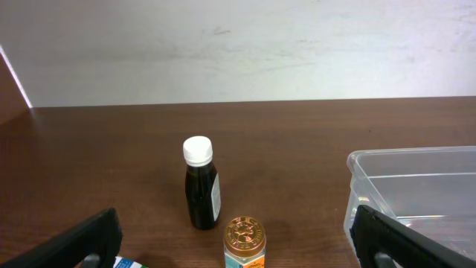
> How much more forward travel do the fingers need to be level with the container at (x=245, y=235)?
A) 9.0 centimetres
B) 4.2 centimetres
A
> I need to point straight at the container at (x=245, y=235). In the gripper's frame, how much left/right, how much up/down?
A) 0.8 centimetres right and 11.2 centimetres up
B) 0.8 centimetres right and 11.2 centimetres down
B
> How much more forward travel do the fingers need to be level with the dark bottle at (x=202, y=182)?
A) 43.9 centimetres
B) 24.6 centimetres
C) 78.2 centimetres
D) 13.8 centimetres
D
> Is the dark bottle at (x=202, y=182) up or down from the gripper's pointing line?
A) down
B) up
A
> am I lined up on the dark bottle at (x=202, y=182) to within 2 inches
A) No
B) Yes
A
